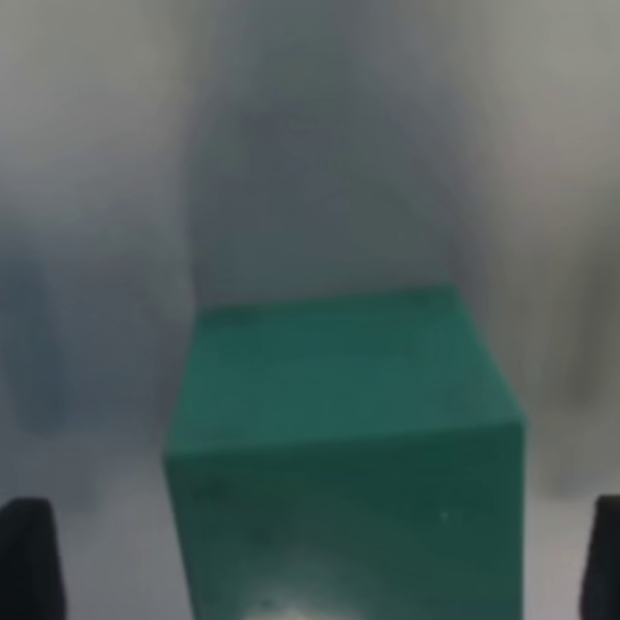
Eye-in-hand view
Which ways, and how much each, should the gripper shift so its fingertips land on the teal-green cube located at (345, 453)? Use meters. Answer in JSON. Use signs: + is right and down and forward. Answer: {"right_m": 0.000, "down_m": -0.026, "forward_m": -0.023}
